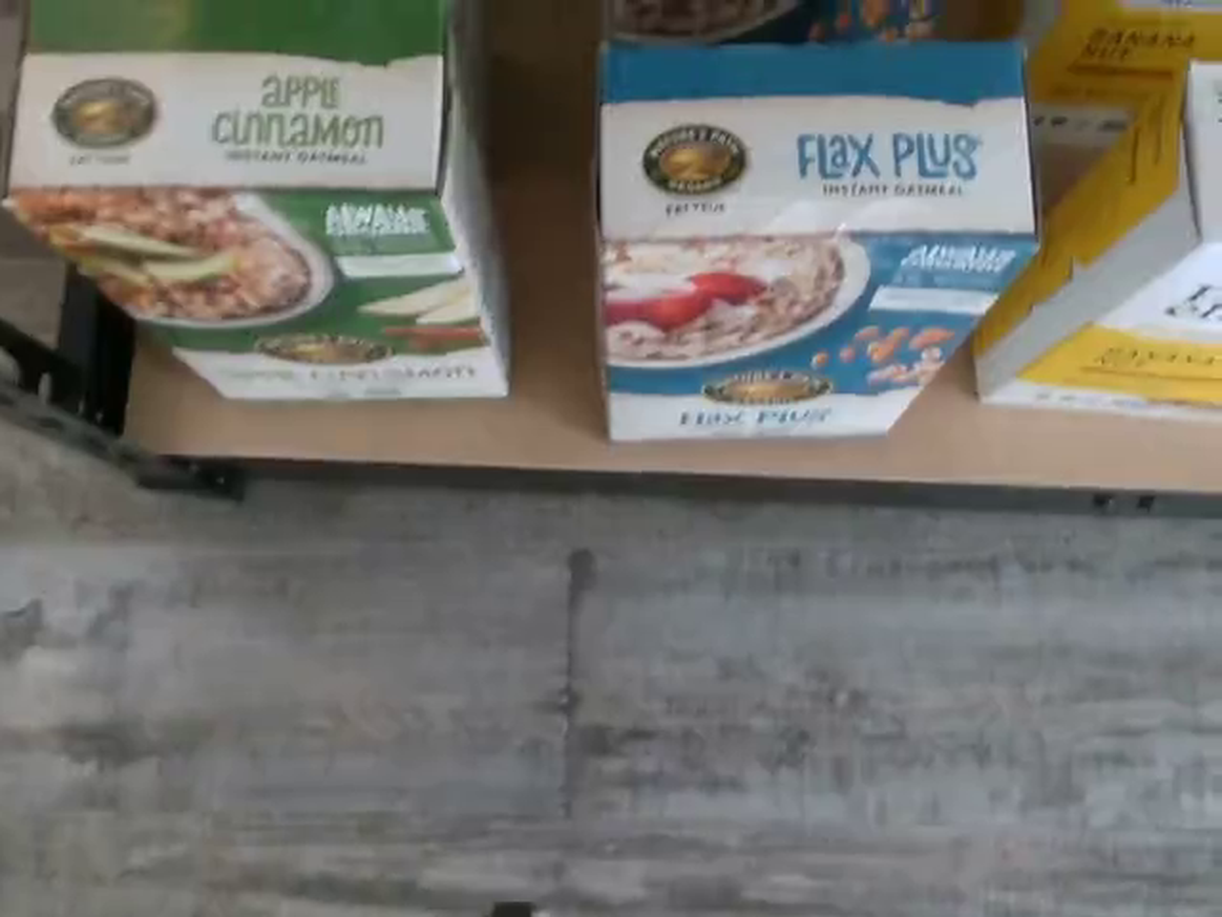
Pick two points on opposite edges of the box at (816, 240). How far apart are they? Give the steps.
Physical size ≈ 12.2 cm
Edges: (603, 243), (1036, 237)
Size in pixels = √((1036 - 603)² + (243 - 237)²) = 433 px
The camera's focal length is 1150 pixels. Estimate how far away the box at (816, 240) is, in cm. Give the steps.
Depth = focal length · physical size / size in pixels = 1150 · 12.2 / 433 = 32.4 cm
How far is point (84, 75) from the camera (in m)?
0.335
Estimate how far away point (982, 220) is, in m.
0.324
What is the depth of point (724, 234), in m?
0.324
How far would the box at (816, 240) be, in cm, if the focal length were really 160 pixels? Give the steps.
Depth = focal length · physical size / size in pixels = 160 · 12.2 / 433 = 4.5 cm
